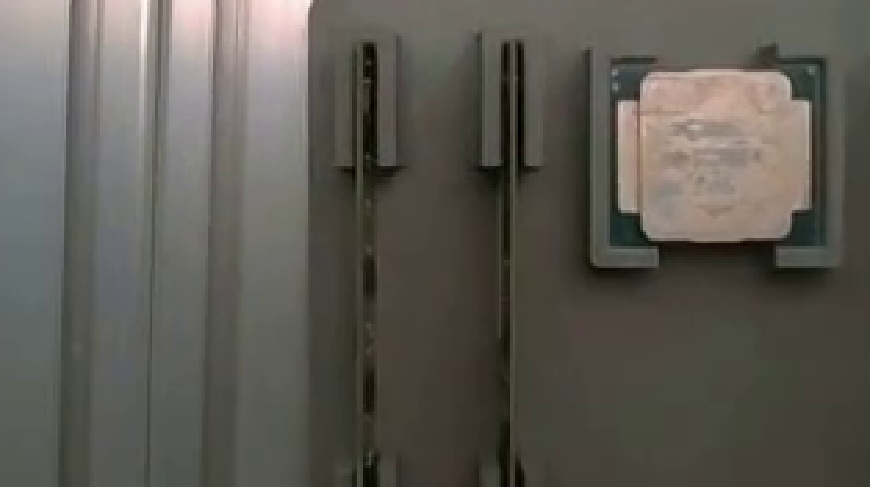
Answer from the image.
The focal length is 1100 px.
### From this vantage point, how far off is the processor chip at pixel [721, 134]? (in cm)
~27.4 cm

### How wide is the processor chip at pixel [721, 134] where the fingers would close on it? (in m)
~0.044 m

